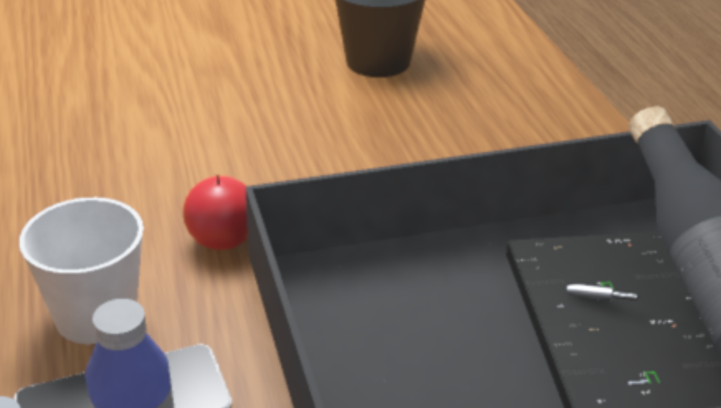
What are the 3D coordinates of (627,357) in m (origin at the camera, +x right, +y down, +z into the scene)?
(0.187, 0.108, 0.751)

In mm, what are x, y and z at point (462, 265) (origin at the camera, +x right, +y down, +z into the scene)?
(82, 50, 856)

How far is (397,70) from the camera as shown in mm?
1116

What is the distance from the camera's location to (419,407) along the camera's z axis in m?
0.73

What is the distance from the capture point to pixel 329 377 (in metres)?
0.75

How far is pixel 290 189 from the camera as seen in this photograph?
2.705 ft

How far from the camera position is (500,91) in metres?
1.09

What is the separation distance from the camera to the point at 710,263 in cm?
72.4

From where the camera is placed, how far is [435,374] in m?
0.76

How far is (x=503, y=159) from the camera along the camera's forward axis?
866 millimetres

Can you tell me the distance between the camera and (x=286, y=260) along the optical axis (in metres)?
0.86

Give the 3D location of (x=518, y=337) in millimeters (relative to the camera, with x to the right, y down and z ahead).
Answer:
(117, 100, 788)
